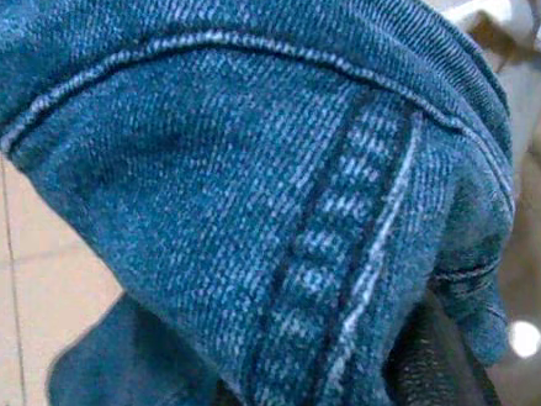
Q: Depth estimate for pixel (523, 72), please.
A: 20.6 centimetres
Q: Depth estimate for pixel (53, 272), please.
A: 88.6 centimetres
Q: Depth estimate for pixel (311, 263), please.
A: 5.7 centimetres
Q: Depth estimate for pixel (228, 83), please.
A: 6.4 centimetres
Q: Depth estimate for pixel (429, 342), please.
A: 6.5 centimetres
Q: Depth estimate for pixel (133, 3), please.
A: 6.7 centimetres
